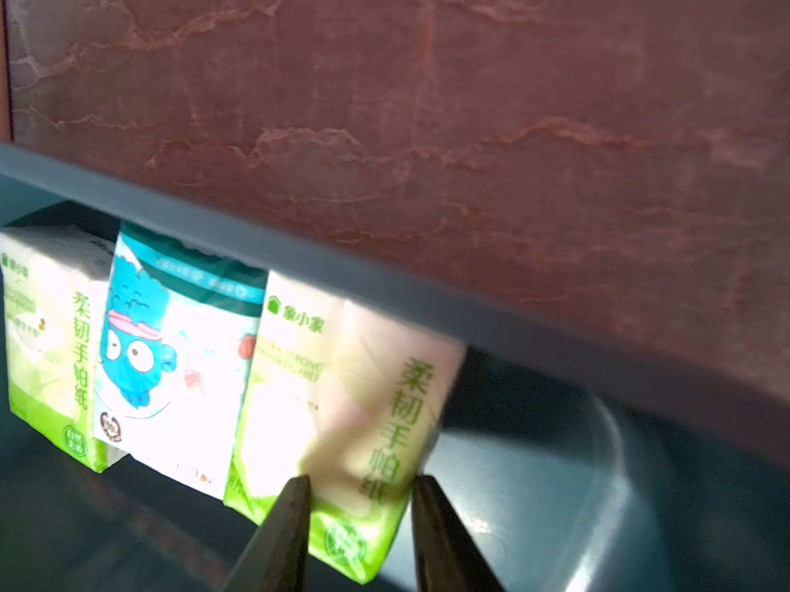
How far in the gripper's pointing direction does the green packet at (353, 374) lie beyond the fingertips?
0.2 inches
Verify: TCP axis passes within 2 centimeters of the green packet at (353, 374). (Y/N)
N
